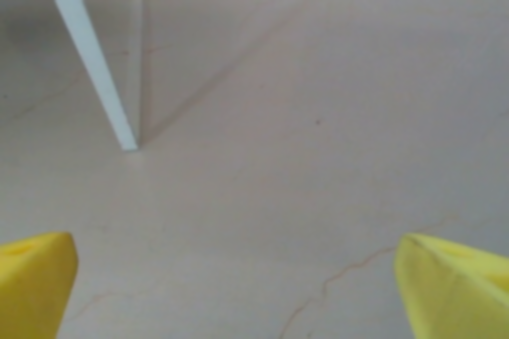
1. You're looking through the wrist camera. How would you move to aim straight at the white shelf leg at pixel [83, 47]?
77 mm to the left and 29 mm up
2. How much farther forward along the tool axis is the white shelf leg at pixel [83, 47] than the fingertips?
106 mm
